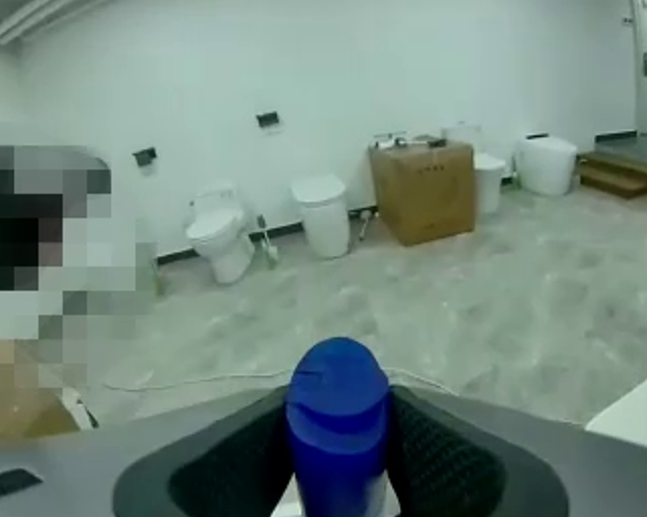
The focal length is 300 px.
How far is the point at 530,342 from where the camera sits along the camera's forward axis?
113.0cm

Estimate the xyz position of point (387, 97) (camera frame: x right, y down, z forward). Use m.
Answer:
(0.536, -1.385, 2.408)

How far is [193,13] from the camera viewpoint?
199.5 cm

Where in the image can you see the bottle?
(342, 509)

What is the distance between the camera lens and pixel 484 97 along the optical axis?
2437 mm

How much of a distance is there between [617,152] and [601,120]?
1.555ft

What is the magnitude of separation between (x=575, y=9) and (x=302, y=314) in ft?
13.22

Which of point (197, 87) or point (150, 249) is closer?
point (197, 87)

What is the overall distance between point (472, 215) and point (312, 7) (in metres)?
2.10

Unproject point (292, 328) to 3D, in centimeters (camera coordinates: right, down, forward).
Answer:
(-17.0, 37.6, 163.6)

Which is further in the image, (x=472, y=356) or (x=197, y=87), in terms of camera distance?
(x=197, y=87)

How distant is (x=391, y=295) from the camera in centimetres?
168.8

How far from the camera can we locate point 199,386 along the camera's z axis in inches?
54.39

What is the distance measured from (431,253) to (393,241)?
0.36m

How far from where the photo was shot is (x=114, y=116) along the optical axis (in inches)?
89.30

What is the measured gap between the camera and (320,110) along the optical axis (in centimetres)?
242.1

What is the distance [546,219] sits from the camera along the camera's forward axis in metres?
2.02

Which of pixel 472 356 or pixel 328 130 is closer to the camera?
pixel 472 356
